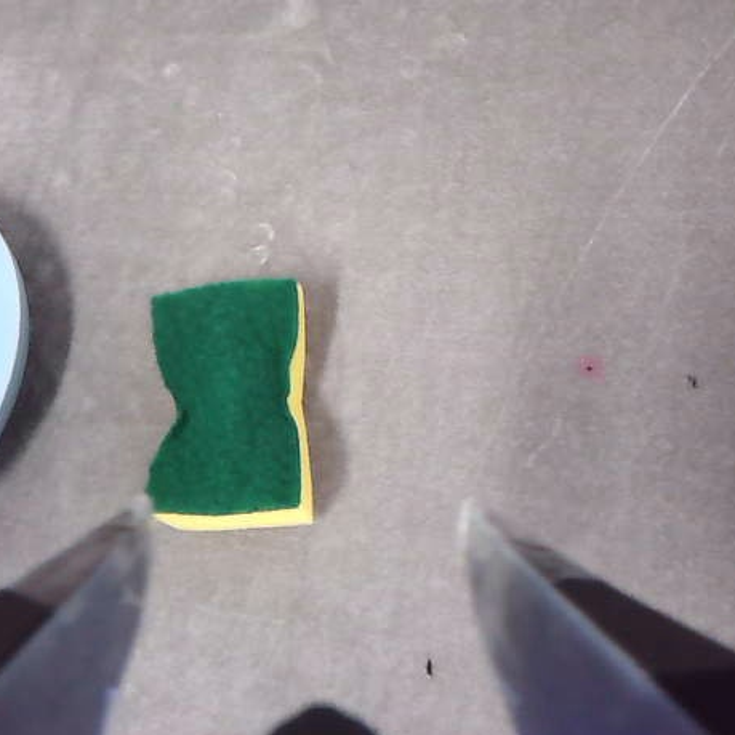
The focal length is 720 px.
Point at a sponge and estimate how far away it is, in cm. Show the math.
Pixel: (231, 468)
Edge pixels: (221, 284), (231, 527)
Size in the image = √((231 − 221)² + (527 − 284)²) = 243 px
True size ≈ 10.2 cm
Distance = focal length × true size ÷ size in the image = 720 × 10.2 ÷ 243 = 30.2 cm
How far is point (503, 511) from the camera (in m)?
0.285
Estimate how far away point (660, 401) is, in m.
0.281
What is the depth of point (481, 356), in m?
0.305
